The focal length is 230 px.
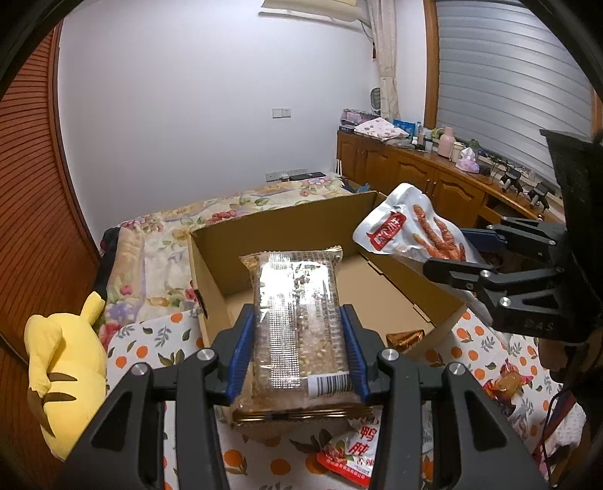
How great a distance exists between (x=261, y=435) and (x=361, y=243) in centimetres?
18.1

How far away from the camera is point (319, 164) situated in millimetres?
2220

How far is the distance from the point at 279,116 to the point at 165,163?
104.0 cm

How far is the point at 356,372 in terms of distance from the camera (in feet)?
0.26

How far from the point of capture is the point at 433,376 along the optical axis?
0.216ft

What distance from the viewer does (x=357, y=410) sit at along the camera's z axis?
0.09 metres

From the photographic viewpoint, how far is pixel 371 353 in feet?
0.26

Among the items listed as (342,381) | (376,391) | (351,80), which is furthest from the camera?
(351,80)

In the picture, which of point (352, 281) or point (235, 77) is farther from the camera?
point (235, 77)

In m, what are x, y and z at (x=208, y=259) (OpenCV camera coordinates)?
(-0.123, 0.012, 0.297)

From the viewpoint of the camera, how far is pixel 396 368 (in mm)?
68

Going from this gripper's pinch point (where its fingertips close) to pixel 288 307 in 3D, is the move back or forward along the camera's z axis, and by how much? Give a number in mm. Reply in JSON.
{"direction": "back", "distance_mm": 24}

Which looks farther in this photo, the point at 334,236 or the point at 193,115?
the point at 193,115

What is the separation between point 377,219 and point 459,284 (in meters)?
0.08

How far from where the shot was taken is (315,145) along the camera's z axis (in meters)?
2.08

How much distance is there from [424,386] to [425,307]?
0.29 meters

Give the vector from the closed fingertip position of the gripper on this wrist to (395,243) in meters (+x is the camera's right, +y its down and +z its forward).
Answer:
(0.072, -0.040, 0.033)

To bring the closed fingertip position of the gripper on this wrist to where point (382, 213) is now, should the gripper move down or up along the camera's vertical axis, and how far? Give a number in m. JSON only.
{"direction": "up", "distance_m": 0.064}

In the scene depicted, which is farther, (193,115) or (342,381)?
(193,115)

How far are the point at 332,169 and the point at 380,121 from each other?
75.8 cm

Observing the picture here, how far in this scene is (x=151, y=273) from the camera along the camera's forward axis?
29.09 inches

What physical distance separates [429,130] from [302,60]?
123.1 centimetres

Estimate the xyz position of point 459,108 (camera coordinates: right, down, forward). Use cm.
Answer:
(124.8, -111.3, 123.0)

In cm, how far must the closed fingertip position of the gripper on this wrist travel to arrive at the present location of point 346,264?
28.9

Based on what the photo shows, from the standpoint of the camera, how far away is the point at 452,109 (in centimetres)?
129.0

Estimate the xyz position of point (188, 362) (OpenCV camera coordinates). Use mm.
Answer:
(-40, 40, 69)

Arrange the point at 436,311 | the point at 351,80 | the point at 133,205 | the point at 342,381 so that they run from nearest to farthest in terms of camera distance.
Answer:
1. the point at 342,381
2. the point at 436,311
3. the point at 133,205
4. the point at 351,80
